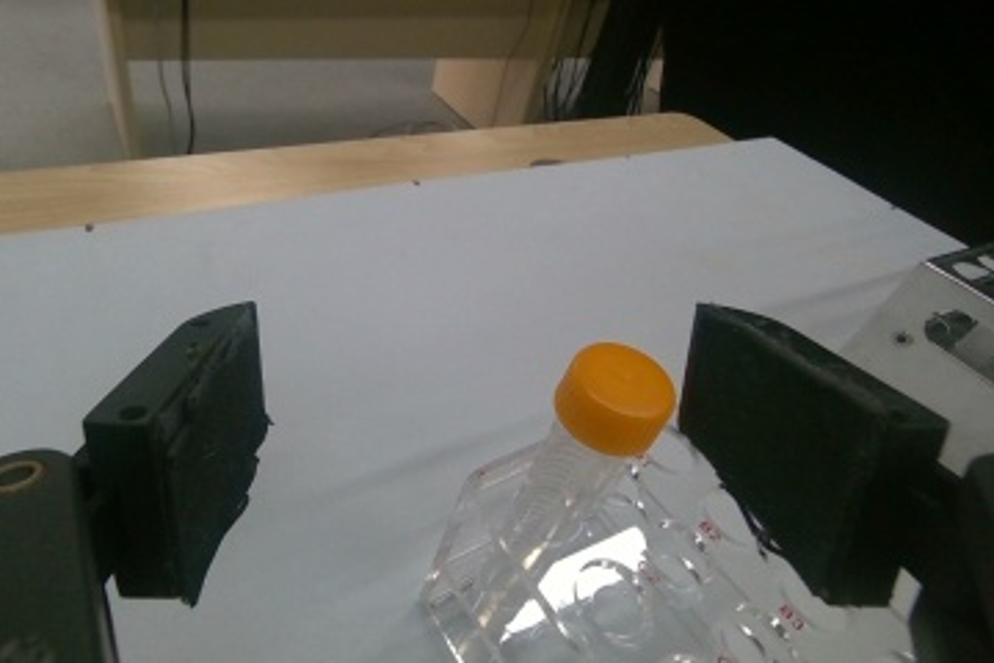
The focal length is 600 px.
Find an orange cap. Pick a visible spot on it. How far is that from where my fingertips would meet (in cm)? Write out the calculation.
Where the fingertips would meet: at (464, 342), depth: about 11.2 cm
Orange cap: at (617, 390), depth: about 11.2 cm
Ahead = object depth - fingertip depth = 11.2 - 11.2 = 0.0 cm
Right of the fingertips: about 2.9 cm
Down from the fingertips: about 0.9 cm
Distance = sqrt(ahead^2 + right^2 + down^2) = sqrt(0.0^2 + 2.9^2 + 0.9^2) = 3.0 cm
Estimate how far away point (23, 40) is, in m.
2.11
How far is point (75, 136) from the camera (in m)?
1.68
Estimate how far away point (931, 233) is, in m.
0.47
